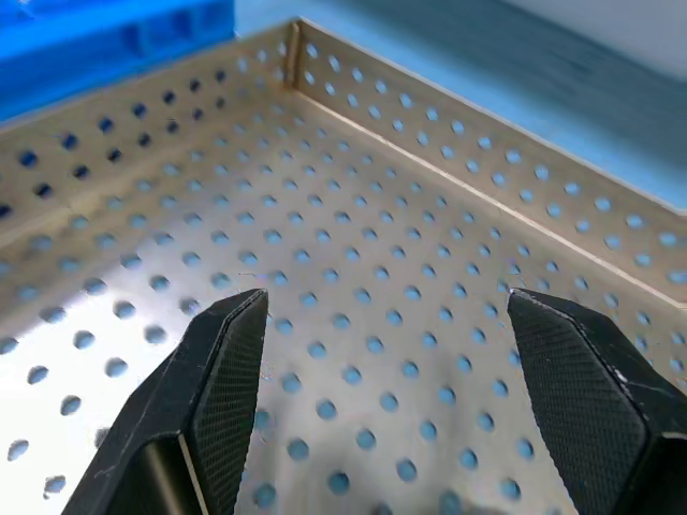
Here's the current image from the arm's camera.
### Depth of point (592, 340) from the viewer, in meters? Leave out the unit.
0.072

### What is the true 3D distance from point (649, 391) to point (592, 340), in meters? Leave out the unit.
0.012

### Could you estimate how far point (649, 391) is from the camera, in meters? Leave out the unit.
0.061

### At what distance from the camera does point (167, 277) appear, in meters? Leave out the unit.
0.164

